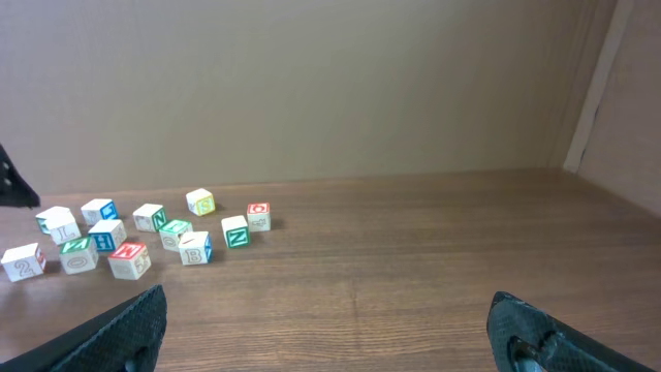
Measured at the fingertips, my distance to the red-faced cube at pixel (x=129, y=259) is three hundred sixty-eight millimetres.
